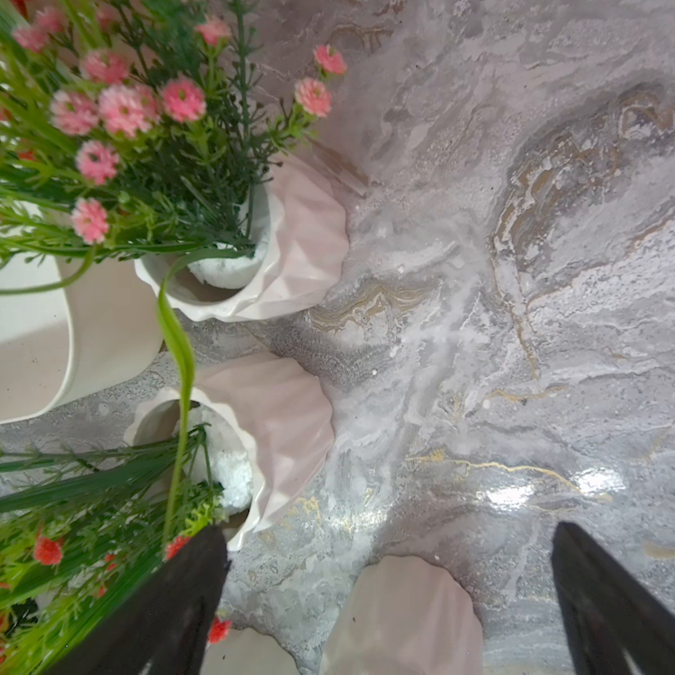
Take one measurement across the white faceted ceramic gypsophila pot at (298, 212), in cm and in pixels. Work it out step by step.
Physical span ≈ 8.9 cm
Edges: (219, 319), (332, 193)
Span in the image = √((332 − 219)² + (319 − 193)²) = 169 px
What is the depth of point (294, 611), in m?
0.280
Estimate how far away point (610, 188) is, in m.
0.198
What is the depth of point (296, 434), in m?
0.208
